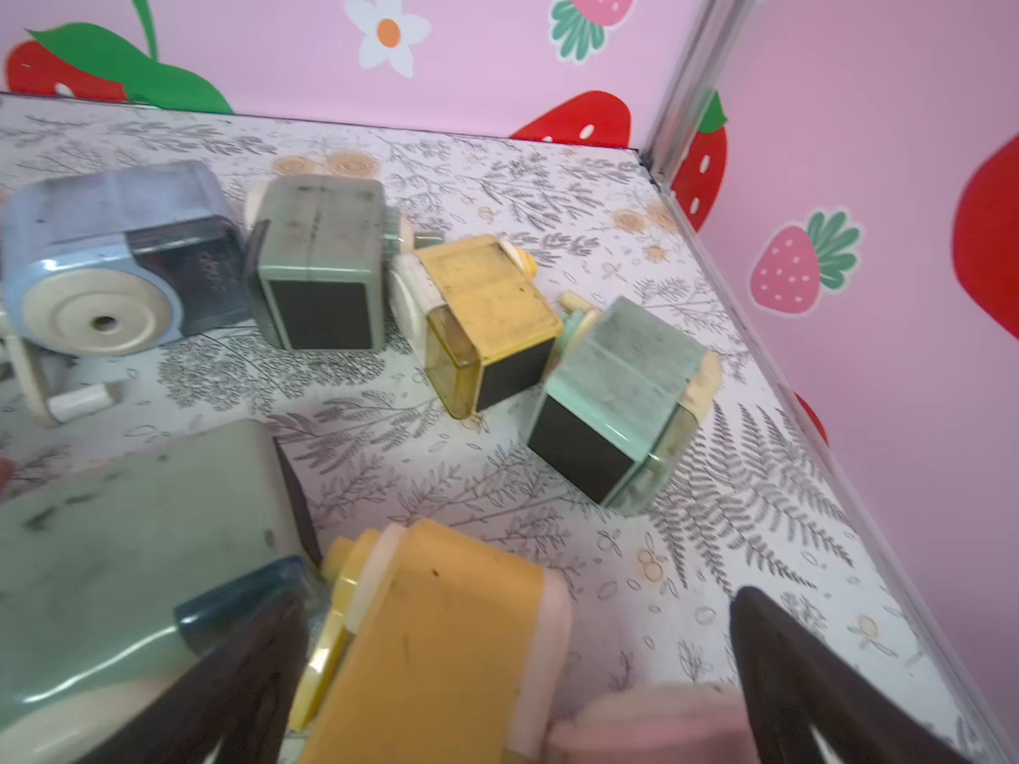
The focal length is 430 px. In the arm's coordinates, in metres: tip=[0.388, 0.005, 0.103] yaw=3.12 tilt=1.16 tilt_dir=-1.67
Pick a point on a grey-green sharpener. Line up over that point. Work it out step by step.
Grey-green sharpener: pixel (110, 562)
Going straight down, the gripper lands at: (488, 658)
Gap right in the picture ≈ -0.106 m
Gap up in the picture ≈ 0.015 m
Picture right, in the arm's axes = (cos(yaw), sin(yaw)) = (cos(3.12), sin(3.12)) = (-1.000, 0.022)
Picture up, in the arm's axes = (-sin(yaw), cos(yaw)) = (-0.022, -1.000)
Move = gap right · picture right + gap up · picture up = -0.106 · (-1.000, 0.022) + 0.015 · (-0.022, -1.000) = (0.106, -0.017) m
Target = tip + move = (0.388, 0.005) + (0.106, -0.017) = (0.494, -0.012) m
Distance to move = √(0.106² + (-0.017)²) = 0.107 m
Lined up already (within 0.02 m)? 0.107 ≥ 0.02, so no
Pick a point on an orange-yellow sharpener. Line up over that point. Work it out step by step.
Orange-yellow sharpener: pixel (439, 647)
Going straight down, the gripper lands at: (488, 658)
Gap right in the picture ≈ -0.016 m
Gap up in the picture ≈ 0.003 m
Picture right, in the arm's axes = (cos(yaw), sin(yaw)) = (cos(3.12), sin(3.12)) = (-1.000, 0.022)
Picture up, in the arm's axes = (-sin(yaw), cos(yaw)) = (-0.022, -1.000)
Move = gap right · picture right + gap up · picture up = -0.016 · (-1.000, 0.022) + 0.003 · (-0.022, -1.000) = (0.016, -0.003) m
Target = tip + move = (0.388, 0.005) + (0.016, -0.003) = (0.404, 0.002) m
Distance to move = √(0.016² + (-0.003)²) = 0.016 m
Lined up already (within 0.02 m)? 0.016 < 0.02, so yes
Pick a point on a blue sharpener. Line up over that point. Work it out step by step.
Blue sharpener: pixel (110, 265)
Going straight down, the gripper lands at: (488, 658)
Gap right in the picture ≈ -0.166 m
Gap up in the picture ≈ 0.121 m
Picture right, in the arm's axes = (cos(yaw), sin(yaw)) = (cos(3.12), sin(3.12)) = (-1.000, 0.022)
Picture up, in the arm's axes = (-sin(yaw), cos(yaw)) = (-0.022, -1.000)
Move = gap right · picture right + gap up · picture up = -0.166 · (-1.000, 0.022) + 0.121 · (-0.022, -1.000) = (0.163, -0.125) m
Target = tip + move = (0.388, 0.005) + (0.163, -0.125) = (0.551, -0.120) m
Distance to move = √(0.163² + (-0.125)²) = 0.205 m
Lined up already (within 0.02 m)? 0.205 ≥ 0.02, so no
